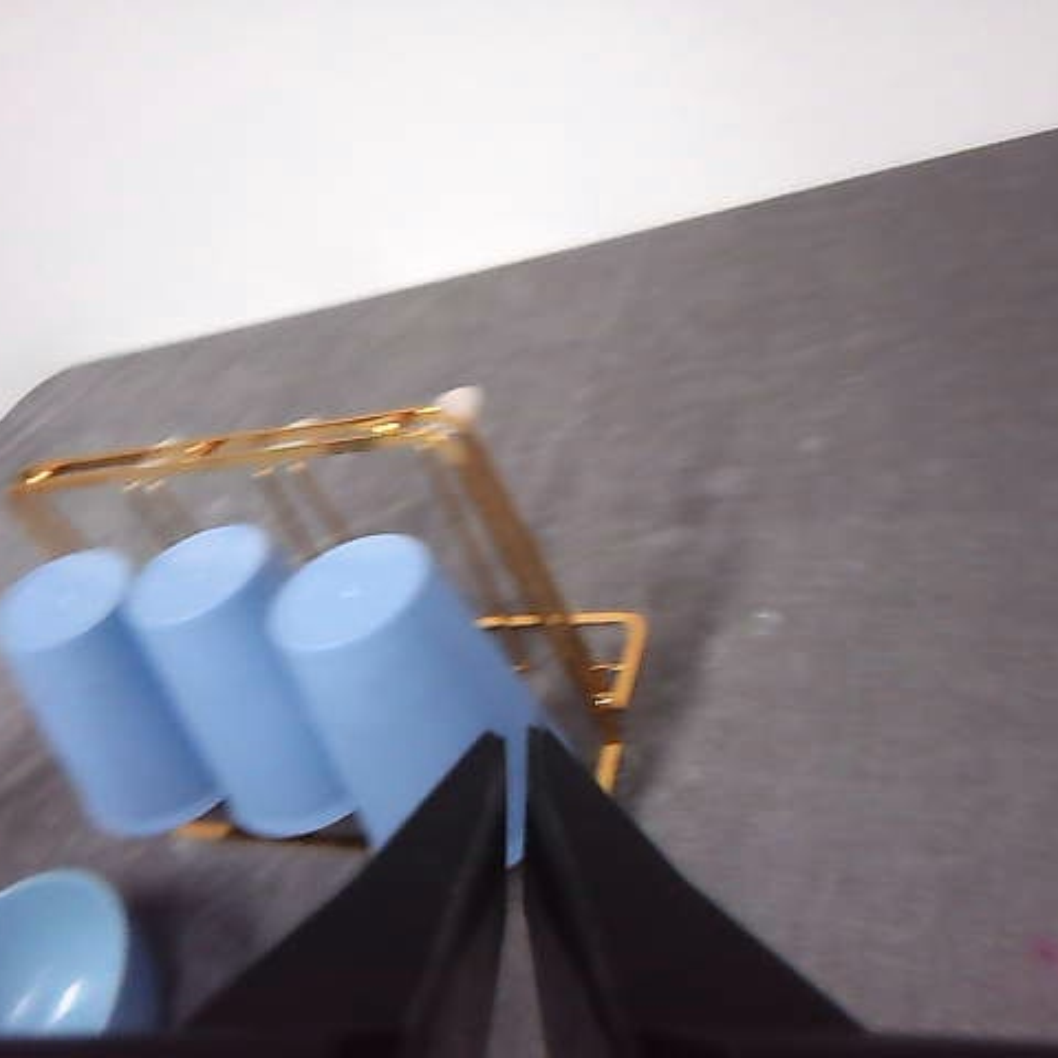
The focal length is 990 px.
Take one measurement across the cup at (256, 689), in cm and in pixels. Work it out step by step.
Actual span: about 12.5 cm
Endpoints: (182, 540), (324, 824)
Apparent span = sqrt((324 - 182)^2 + (824 - 540)^2) = 318 px
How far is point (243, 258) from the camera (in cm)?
88.0
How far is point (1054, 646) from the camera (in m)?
0.369
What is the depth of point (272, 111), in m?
0.769
